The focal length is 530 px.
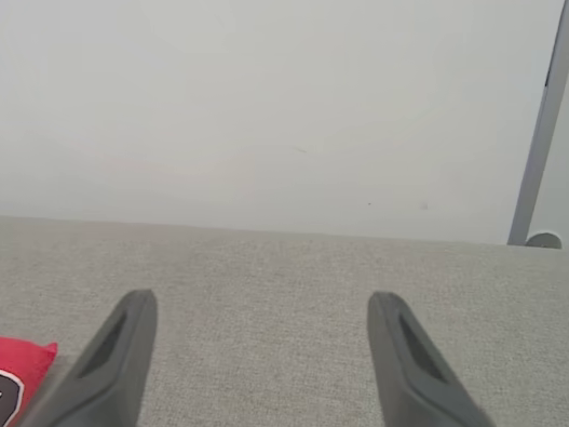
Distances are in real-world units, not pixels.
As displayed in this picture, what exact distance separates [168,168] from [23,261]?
0.266 metres

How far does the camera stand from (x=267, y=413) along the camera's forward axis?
0.276 m

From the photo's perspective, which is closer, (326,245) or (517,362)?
(517,362)

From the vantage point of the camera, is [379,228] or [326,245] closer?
[326,245]

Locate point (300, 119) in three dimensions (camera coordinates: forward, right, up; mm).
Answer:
(627, 17, 109)

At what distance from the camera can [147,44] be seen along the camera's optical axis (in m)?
0.613

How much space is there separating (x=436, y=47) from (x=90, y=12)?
0.382 m

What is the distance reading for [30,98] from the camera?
653 mm

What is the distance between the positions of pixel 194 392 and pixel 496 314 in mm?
209

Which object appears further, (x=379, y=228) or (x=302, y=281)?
(x=379, y=228)

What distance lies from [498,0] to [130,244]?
16.97 inches

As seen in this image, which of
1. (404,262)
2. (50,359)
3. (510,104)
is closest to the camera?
(50,359)

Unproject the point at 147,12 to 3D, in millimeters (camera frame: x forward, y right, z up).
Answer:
(600, -153, 222)

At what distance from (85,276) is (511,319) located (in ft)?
1.013

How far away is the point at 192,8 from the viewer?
59.2cm

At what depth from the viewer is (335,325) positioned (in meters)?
0.344

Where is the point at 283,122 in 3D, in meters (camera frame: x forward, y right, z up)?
(0.631, -0.002, 0.106)

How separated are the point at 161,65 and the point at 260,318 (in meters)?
0.384

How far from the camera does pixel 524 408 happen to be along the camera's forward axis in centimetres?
28.7

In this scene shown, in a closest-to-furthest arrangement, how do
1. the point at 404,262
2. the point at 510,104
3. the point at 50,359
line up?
1. the point at 50,359
2. the point at 404,262
3. the point at 510,104

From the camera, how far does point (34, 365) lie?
27.8 centimetres

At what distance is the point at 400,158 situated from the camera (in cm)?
63.2

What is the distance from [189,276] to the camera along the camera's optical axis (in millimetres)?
401
